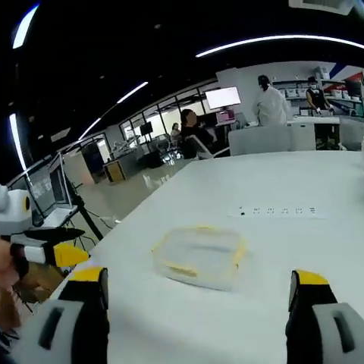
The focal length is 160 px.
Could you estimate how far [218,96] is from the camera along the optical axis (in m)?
2.52

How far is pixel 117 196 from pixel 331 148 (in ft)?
15.67

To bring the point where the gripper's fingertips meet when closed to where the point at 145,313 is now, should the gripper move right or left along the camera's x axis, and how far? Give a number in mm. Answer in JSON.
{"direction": "left", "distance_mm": 107}

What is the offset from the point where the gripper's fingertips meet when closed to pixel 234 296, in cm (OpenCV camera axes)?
(6.9, 14.4, 10.4)

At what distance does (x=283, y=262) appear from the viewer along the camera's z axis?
0.24m

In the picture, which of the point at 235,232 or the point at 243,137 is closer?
the point at 235,232

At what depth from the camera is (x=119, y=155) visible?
5237mm

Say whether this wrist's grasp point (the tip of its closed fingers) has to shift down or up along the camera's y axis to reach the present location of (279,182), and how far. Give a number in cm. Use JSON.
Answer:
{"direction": "up", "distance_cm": 6.8}

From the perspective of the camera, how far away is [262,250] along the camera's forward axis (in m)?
0.30

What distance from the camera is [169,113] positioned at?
17.913 feet

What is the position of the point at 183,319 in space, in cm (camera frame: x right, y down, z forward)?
(-0.5, 24.8, 21.0)

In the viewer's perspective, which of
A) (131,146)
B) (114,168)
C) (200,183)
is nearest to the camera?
(200,183)

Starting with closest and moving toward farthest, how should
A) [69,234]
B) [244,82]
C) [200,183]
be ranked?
[69,234], [200,183], [244,82]

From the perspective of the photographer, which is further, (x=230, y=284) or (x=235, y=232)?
(x=235, y=232)

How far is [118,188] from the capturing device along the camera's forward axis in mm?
4135

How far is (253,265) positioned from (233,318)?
4.92 inches

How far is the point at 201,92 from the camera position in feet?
15.65

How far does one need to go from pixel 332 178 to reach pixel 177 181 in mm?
761

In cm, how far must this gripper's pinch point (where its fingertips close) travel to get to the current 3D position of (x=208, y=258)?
24.6

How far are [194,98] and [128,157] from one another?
2.96 meters

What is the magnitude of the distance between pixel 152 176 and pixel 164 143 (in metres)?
1.65

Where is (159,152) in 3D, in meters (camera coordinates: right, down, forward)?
(-0.715, -0.897, 4.823)

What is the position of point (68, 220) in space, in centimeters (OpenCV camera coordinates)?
(-49.8, 15.6, 55.2)

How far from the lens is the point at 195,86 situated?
475.6 centimetres

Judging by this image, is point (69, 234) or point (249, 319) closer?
point (249, 319)

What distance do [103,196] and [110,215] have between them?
1.54 metres

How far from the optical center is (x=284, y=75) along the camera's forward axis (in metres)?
2.97
